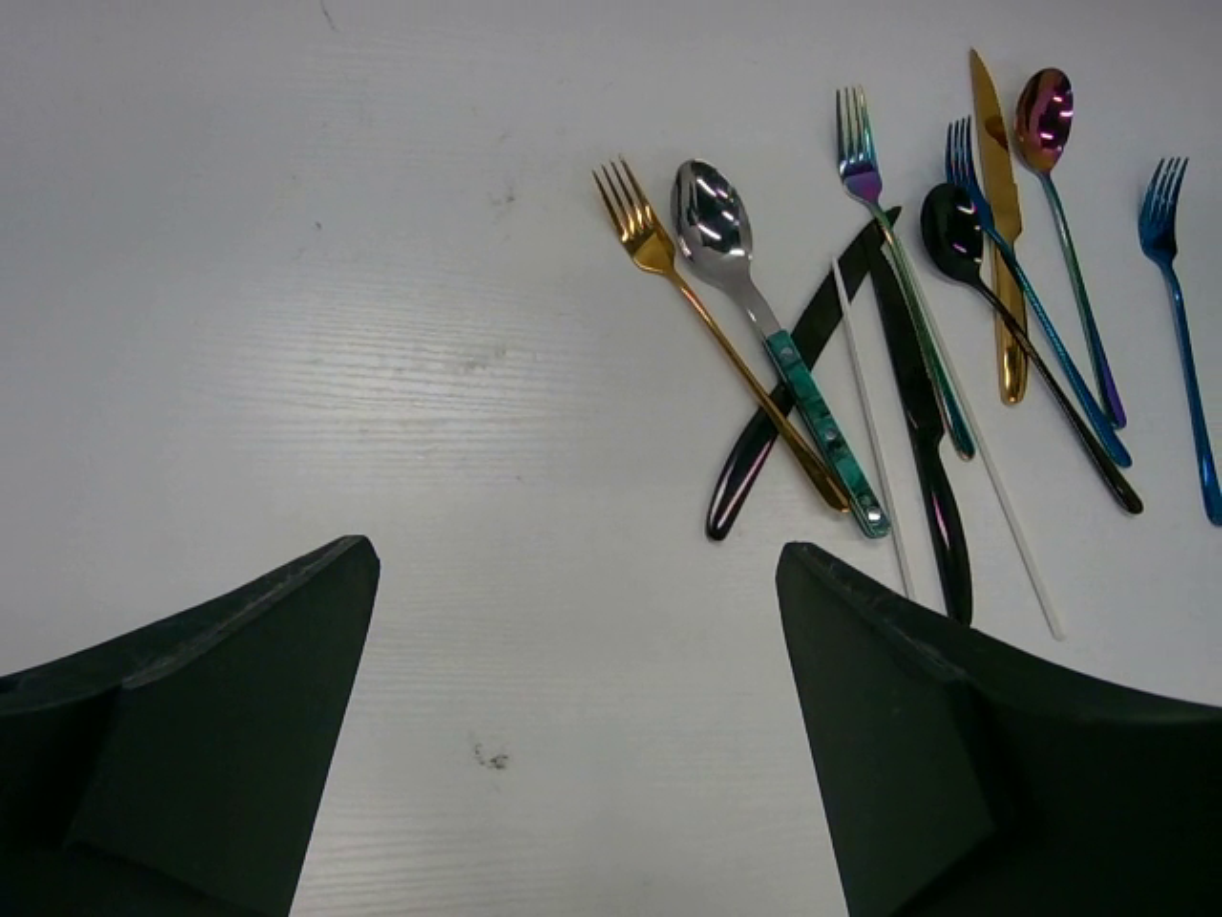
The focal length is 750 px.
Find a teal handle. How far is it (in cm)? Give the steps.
Pixel: (829, 440)
Endpoints: (773, 334), (881, 536)
Span in pixels = √((881 − 773)² + (536 − 334)²) = 229 px
Physical span ≈ 11.4 cm
Depth = focal length × physical span / span in pixels = 750 × 11.4 / 229 = 37.3 cm
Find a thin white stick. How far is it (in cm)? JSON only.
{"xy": [842, 295], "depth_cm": 39.2}
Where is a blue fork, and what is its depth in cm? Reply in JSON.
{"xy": [961, 167], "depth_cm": 42.0}
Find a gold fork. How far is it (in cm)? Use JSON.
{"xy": [646, 239], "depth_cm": 38.1}
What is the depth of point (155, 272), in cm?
34.4
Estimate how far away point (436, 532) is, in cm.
34.5
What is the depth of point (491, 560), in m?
0.347
